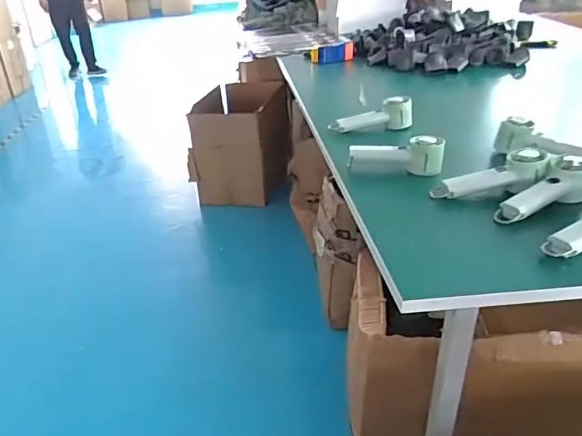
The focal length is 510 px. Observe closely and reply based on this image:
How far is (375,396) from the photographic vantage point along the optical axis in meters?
1.044

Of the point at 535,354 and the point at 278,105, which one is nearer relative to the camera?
the point at 535,354

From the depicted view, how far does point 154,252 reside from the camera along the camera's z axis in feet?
8.384

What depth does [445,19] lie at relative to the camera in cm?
188.0

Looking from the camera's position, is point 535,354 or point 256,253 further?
point 256,253

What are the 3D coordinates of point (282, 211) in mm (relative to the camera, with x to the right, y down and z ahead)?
(-47, -23, 2378)

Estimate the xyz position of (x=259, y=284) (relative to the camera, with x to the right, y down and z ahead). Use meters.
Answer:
(-0.158, 0.329, 2.439)

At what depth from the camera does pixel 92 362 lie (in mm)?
2505

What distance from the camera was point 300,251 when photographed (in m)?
2.342

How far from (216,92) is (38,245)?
124.7 centimetres

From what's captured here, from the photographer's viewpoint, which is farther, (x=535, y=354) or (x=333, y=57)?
(x=333, y=57)

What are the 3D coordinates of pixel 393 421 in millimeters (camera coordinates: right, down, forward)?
(212, 427, 1050)

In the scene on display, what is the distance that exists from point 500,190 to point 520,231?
0.475 ft

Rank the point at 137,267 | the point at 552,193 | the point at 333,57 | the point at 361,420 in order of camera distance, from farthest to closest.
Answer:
1. the point at 137,267
2. the point at 333,57
3. the point at 361,420
4. the point at 552,193

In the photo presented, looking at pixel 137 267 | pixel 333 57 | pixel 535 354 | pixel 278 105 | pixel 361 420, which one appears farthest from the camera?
pixel 137 267

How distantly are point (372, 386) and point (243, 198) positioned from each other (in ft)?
4.838

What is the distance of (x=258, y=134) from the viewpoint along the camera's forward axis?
89.07 inches

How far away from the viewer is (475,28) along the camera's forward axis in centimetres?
184.9

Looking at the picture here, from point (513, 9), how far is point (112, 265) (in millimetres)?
2149

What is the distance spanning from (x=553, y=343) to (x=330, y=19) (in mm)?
1761

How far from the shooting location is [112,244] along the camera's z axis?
2.598 metres

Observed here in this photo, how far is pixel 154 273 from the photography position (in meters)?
2.555

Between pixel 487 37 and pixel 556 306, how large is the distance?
1.109 metres
